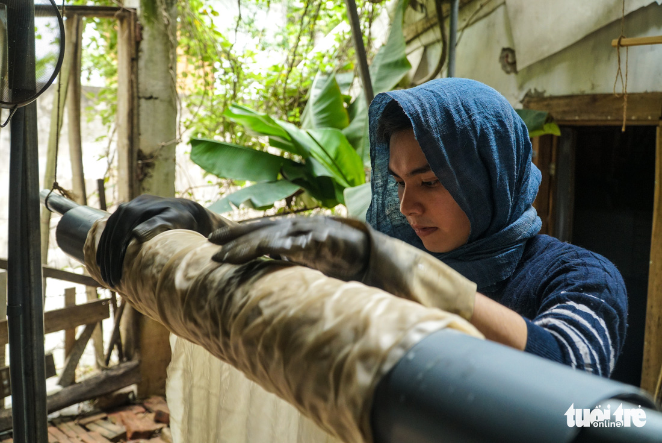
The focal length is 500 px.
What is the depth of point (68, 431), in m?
3.122
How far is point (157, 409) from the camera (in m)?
3.428
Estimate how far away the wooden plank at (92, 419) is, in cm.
330.1
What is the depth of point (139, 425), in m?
3.205
